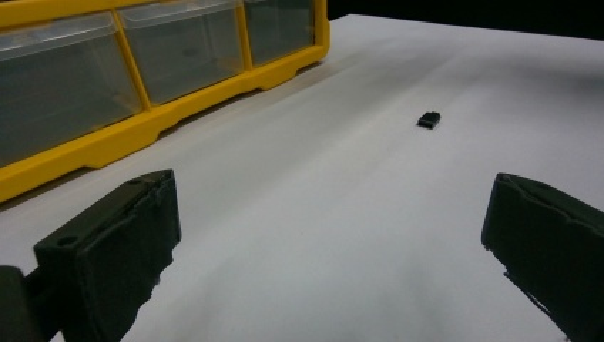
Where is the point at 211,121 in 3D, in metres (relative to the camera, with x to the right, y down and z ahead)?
(-0.090, -0.049, 0.308)

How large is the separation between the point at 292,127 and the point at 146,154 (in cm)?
13.1

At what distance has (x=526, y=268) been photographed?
77mm

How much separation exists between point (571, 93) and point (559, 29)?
12.71 inches

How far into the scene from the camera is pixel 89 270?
56 millimetres

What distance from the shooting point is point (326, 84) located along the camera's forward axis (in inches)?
14.55

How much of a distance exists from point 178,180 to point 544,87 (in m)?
0.386

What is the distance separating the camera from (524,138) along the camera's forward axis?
25.9 centimetres

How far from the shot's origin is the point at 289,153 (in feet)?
0.844

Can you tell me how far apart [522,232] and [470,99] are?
0.949 ft

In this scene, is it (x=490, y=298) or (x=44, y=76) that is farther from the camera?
(x=44, y=76)

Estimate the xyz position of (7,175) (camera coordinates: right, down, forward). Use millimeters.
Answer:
(-200, 3, 209)

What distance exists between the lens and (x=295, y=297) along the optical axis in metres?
0.154

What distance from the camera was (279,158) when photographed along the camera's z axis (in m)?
0.252

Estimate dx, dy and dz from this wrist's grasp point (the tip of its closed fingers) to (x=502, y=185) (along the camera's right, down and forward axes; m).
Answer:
(0.043, -0.004, -0.032)

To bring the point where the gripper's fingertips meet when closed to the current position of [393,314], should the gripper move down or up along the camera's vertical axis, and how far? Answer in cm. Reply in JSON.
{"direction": "down", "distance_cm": 6.0}

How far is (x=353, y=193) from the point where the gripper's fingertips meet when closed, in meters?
0.105

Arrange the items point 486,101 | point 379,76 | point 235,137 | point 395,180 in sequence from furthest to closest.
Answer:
point 379,76 > point 486,101 > point 235,137 > point 395,180

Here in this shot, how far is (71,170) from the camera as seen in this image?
23.6 centimetres

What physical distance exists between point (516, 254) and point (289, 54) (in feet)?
1.168

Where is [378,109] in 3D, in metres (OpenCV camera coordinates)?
(0.077, -0.063, 0.314)

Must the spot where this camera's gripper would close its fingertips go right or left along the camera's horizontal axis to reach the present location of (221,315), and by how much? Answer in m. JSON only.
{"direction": "left", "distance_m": 0.048}

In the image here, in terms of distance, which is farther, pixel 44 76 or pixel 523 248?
pixel 44 76

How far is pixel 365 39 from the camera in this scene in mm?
520

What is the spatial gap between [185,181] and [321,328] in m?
0.148

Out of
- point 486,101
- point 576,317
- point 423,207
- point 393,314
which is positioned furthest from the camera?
point 486,101

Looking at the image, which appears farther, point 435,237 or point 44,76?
point 44,76
